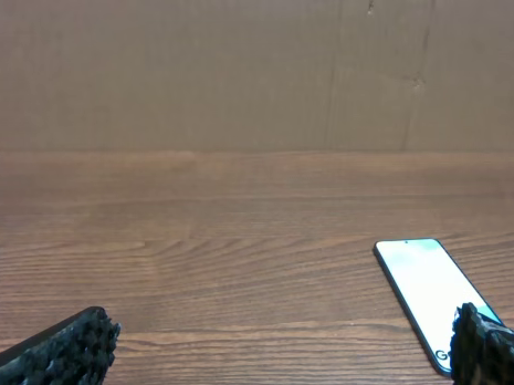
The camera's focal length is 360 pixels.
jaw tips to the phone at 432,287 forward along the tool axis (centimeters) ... 19.7
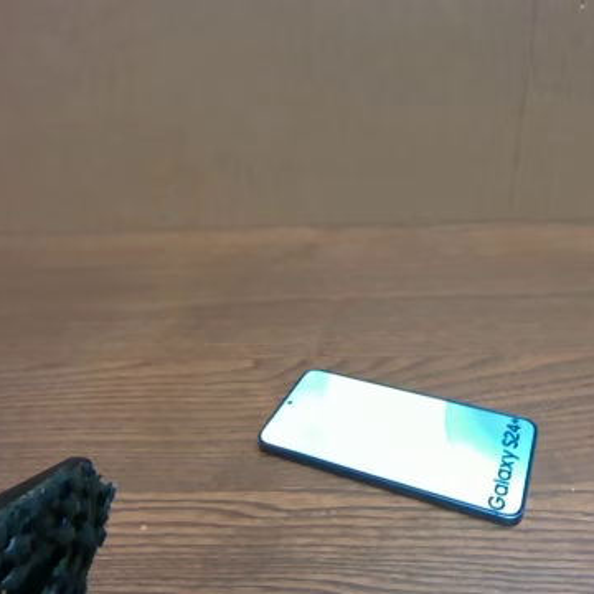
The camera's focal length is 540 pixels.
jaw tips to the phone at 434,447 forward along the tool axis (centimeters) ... 17.2
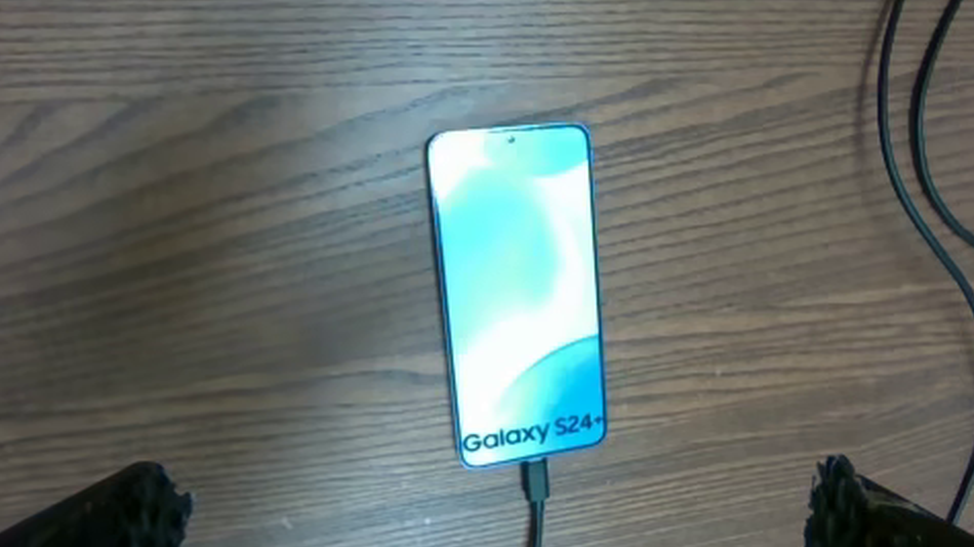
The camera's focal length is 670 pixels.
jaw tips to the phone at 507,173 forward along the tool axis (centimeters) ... 21.7
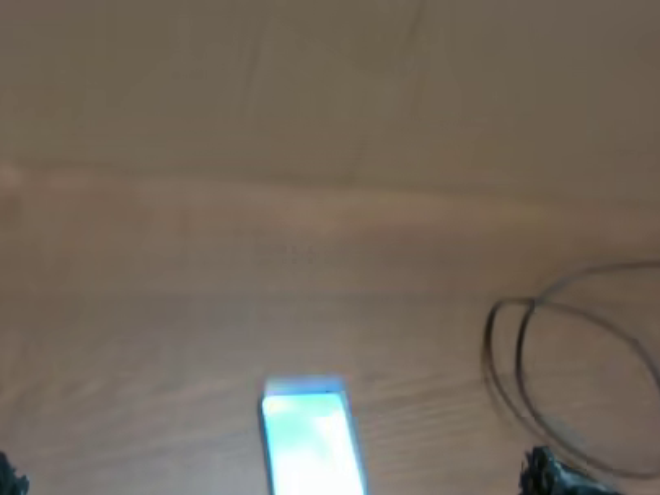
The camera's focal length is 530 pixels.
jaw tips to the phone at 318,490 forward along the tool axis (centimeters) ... 23.5
